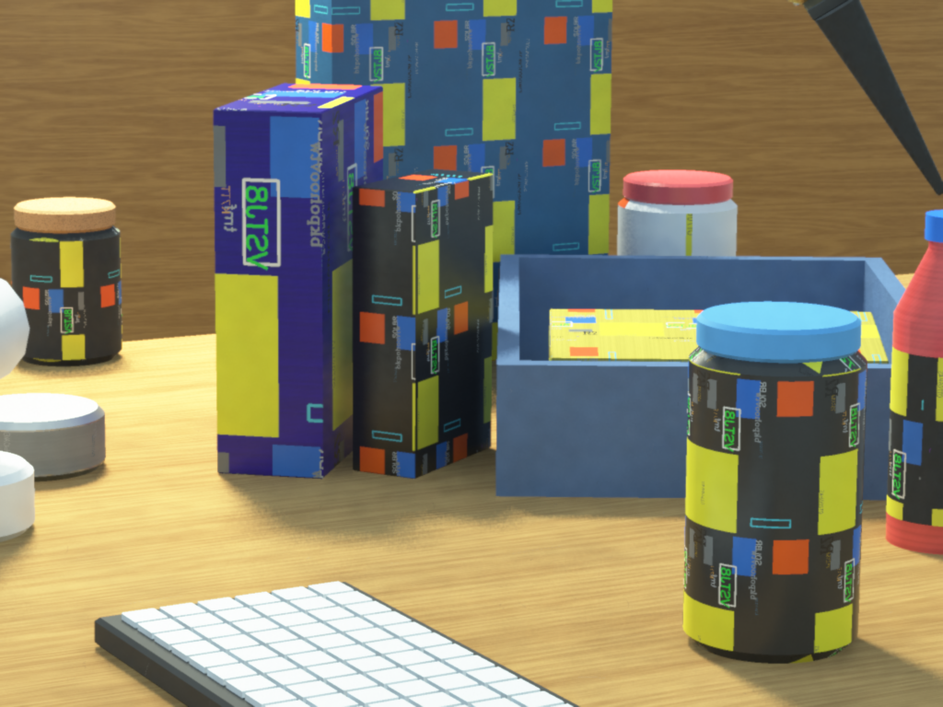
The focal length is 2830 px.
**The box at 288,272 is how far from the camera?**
roughly 1.60 metres

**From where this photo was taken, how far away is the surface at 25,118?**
roughly 4.67 metres

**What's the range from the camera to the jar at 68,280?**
roughly 1.91 metres

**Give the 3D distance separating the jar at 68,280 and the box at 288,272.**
roughly 0.35 metres

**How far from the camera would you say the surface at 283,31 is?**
roughly 4.72 metres

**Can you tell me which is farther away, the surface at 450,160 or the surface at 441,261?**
the surface at 450,160

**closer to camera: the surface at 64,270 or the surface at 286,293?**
the surface at 286,293

